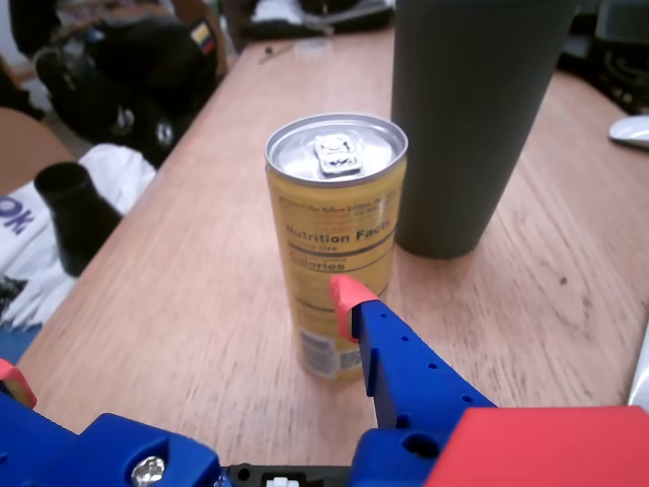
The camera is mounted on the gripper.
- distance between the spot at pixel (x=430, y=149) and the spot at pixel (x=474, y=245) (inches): 3.8
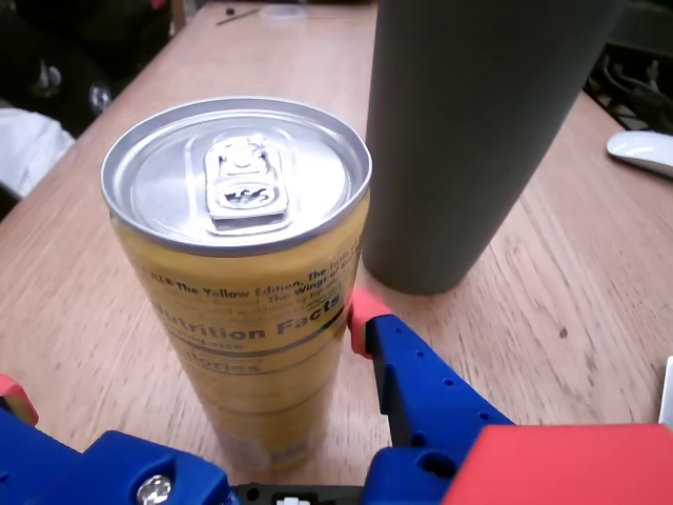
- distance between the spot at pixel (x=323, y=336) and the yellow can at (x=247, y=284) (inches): 1.5
